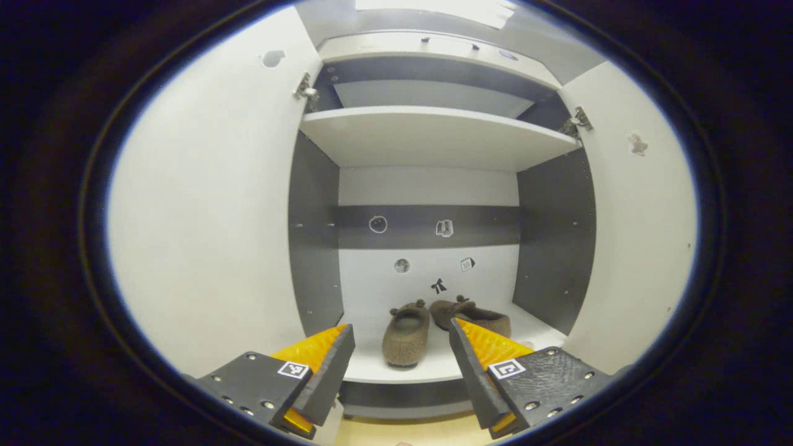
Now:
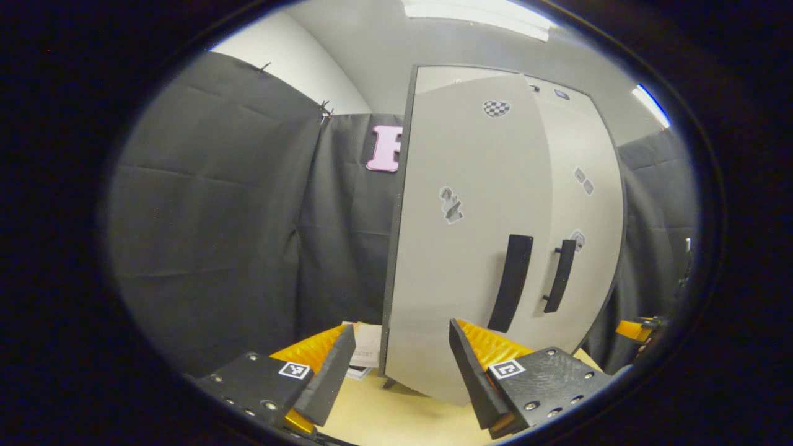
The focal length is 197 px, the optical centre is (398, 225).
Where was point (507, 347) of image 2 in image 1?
on the gripper
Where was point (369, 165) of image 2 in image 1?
hidden
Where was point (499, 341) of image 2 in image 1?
on the gripper
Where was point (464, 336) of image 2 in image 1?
on the gripper
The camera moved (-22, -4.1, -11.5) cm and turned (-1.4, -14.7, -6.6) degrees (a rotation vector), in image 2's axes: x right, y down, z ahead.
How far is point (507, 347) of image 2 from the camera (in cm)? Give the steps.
In image 1: it moves with the camera, so can't triangulate
Depth by eye ≈ 8.4 cm
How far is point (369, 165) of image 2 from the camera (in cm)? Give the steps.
In image 1: hidden, so can't triangulate
Depth by eye ≈ 96.8 cm
